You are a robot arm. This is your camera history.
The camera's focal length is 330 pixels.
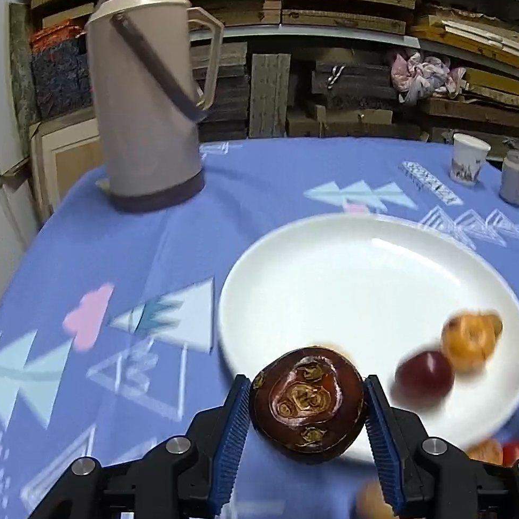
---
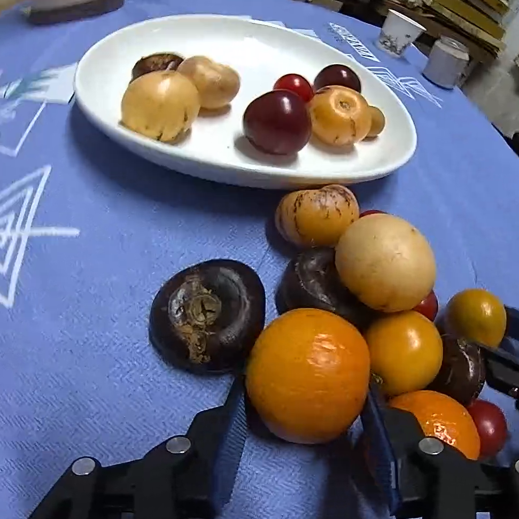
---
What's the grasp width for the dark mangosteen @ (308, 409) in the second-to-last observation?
approximately 1.5 inches
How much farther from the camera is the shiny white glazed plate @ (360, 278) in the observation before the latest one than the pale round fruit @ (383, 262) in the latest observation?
7.7 inches
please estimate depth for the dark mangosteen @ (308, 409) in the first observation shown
approximately 4.1 inches
